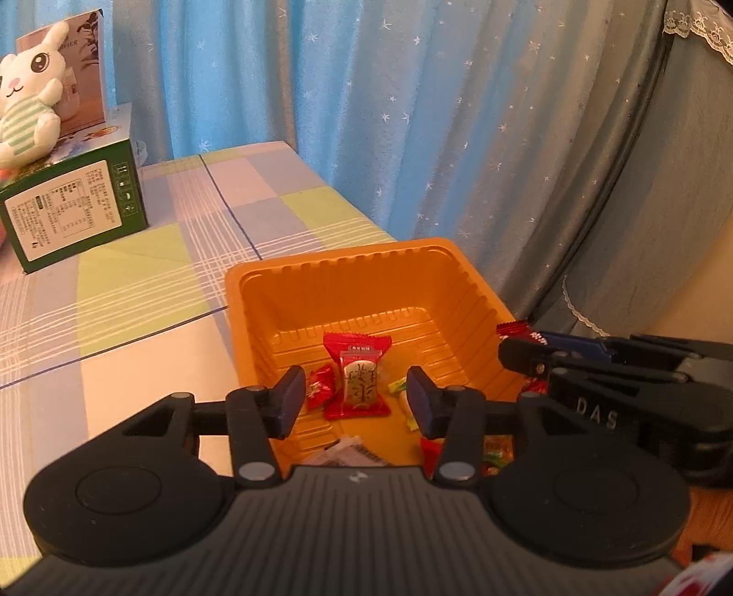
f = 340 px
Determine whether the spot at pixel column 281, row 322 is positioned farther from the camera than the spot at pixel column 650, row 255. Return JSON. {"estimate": false}
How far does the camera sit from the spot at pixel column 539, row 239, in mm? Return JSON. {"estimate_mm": 1143}
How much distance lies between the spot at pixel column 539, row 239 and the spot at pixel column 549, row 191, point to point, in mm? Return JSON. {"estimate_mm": 343}
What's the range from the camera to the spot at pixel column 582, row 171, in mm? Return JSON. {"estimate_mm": 905}
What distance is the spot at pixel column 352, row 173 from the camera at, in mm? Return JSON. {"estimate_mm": 807}
